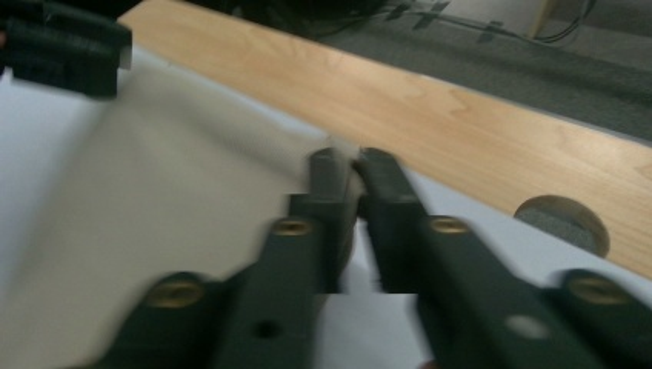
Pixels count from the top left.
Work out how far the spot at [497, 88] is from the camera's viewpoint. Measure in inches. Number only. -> 45.7
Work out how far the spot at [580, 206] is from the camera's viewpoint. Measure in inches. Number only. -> 7.9
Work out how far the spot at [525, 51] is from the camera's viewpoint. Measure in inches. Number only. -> 48.3
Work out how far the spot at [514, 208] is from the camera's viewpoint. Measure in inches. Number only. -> 8.2
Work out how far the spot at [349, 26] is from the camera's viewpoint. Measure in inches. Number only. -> 59.2
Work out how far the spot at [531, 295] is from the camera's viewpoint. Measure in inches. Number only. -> 2.1
